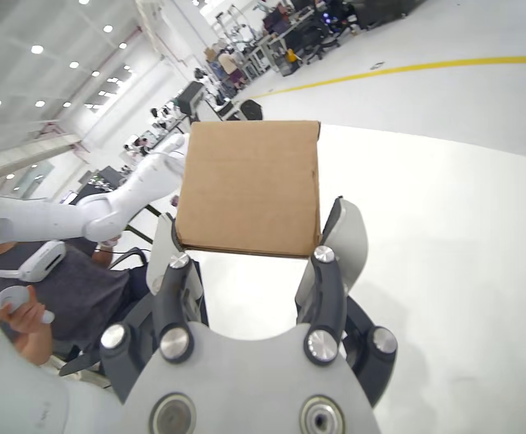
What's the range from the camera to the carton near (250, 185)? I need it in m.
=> approximately 0.11 m
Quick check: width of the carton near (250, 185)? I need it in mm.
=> approximately 80 mm
